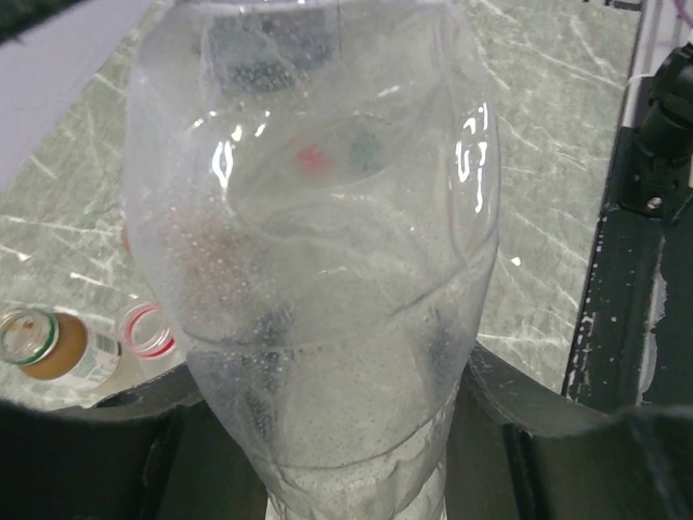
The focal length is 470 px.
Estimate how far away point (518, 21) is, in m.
0.65
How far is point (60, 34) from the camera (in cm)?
60.8
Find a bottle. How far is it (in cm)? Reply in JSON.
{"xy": [40, 340], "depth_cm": 33.2}
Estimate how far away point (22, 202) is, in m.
0.58
